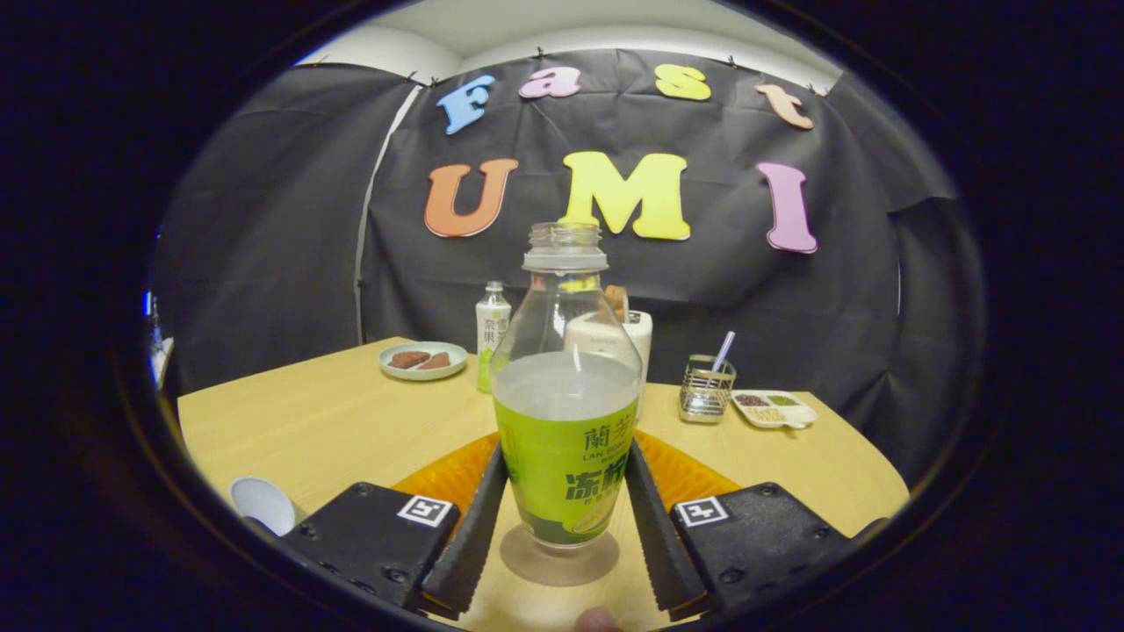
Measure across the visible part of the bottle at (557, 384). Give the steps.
Real size ≈ 5.8 cm
Endpoints: (493, 388), (641, 381)
Size in pixels = √((641 - 493)² + (388 - 381)²) = 148 px
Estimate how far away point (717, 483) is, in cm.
8.2
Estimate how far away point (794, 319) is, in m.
0.53
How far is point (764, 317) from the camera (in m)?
0.56
